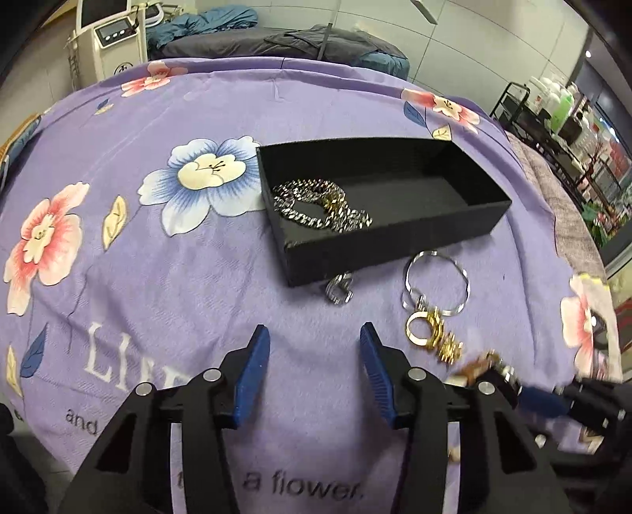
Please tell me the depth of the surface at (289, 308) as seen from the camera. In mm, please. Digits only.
136

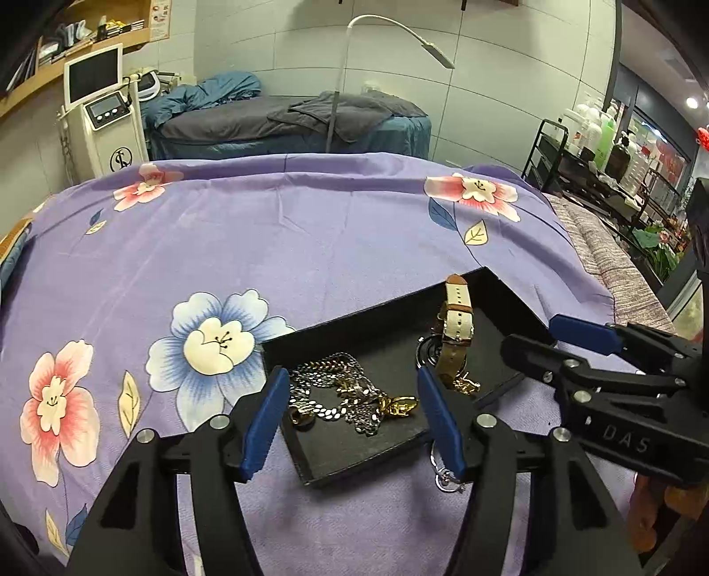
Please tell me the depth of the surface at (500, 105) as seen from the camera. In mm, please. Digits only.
876

